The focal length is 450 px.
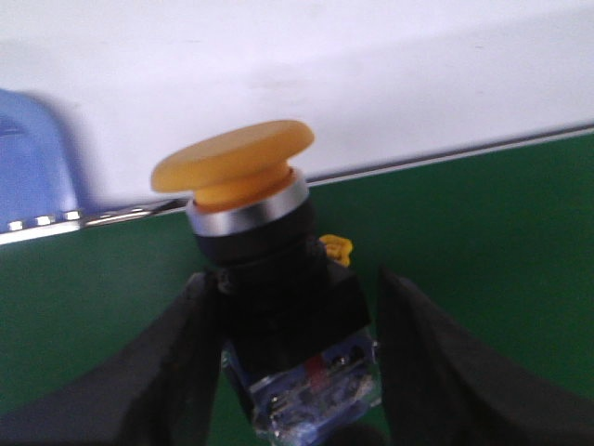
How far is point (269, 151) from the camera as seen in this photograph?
0.107 meters

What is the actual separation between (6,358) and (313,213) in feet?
0.657

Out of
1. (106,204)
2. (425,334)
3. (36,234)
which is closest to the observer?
(425,334)

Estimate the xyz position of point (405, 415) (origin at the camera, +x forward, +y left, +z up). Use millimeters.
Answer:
(101, -24, -47)

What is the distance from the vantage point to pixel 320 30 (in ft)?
0.849

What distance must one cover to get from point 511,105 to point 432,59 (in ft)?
0.174

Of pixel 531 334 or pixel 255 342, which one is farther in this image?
pixel 531 334

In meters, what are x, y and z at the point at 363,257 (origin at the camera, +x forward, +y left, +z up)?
(0.232, -0.033, -0.028)

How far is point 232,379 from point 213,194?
5.2 centimetres

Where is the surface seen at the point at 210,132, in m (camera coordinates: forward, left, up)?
(0.263, 0.050, 0.040)

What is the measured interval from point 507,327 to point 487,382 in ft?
0.618

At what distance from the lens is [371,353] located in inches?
4.70

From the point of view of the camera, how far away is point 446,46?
261 millimetres

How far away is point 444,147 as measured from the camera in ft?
0.860

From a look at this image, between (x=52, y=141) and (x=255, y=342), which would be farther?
(x=52, y=141)

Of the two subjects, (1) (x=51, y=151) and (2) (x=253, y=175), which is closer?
(2) (x=253, y=175)

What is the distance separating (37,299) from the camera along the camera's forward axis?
0.740 feet

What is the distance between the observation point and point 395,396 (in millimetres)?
108

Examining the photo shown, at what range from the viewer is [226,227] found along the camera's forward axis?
106 millimetres

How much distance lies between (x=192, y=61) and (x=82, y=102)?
6.6 cm

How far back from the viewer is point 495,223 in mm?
233

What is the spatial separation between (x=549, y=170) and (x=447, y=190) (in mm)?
53

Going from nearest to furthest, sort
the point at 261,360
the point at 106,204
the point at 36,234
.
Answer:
the point at 261,360
the point at 36,234
the point at 106,204
